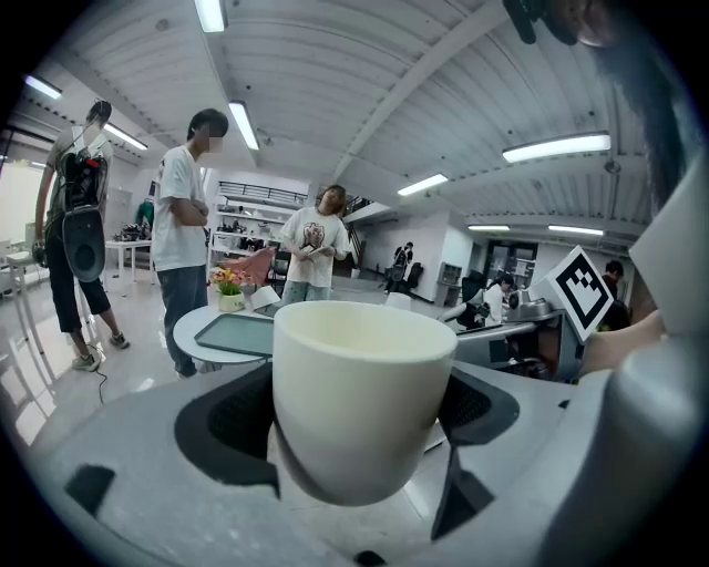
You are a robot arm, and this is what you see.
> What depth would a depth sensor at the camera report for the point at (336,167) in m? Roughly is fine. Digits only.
3.3
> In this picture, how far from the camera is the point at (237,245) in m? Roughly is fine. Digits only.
3.5
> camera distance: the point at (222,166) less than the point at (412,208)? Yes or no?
yes
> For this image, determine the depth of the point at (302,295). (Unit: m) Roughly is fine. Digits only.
1.4
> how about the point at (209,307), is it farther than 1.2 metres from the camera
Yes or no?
no
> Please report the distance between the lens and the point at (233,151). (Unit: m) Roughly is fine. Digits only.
2.5
